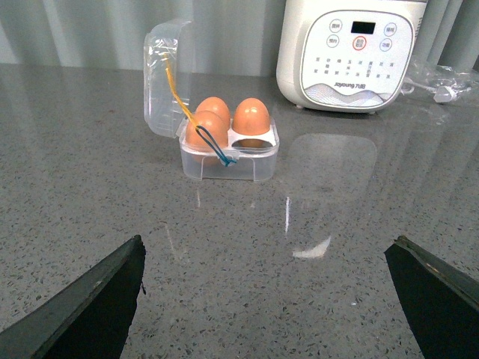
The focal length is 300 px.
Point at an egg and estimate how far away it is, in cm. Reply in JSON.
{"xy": [215, 105], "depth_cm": 31.9}
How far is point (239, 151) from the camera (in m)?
0.282
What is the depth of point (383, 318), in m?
0.179
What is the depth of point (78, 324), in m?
0.065
